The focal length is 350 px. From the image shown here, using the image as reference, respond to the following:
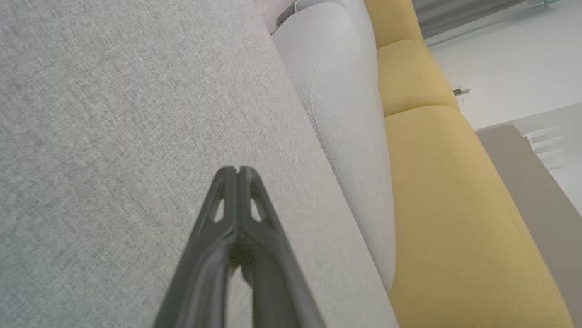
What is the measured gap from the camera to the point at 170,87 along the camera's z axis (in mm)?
192

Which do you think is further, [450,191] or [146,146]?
[450,191]

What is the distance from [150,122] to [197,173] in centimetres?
4.1

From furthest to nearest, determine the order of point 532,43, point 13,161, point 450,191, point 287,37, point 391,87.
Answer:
point 532,43 > point 391,87 > point 450,191 > point 287,37 > point 13,161

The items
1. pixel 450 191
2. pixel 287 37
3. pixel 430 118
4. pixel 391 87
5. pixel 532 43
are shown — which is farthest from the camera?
pixel 532 43

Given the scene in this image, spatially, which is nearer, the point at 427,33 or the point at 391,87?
the point at 391,87

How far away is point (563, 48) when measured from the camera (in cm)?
225.8

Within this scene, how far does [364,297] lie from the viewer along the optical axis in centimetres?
43.0

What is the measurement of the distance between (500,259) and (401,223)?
267mm

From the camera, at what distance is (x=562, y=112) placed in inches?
70.55

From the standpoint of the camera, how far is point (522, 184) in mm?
1501

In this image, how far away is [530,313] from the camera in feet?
2.586

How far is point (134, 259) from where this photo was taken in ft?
0.478

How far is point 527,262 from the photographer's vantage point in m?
0.892

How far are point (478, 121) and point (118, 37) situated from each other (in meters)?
2.122

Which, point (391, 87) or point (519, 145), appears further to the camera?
point (391, 87)

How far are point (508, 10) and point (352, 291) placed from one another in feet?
12.099

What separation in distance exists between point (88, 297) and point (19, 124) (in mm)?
71

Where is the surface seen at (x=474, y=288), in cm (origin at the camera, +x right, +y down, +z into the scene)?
(41.0, 28.2, 85.6)

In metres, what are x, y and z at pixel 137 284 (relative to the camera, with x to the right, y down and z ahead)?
(-0.067, 0.053, 0.145)

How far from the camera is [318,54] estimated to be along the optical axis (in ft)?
2.684

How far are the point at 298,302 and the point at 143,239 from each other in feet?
0.374

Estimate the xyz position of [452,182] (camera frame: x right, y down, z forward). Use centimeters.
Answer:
(50.6, 5.7, 118.6)
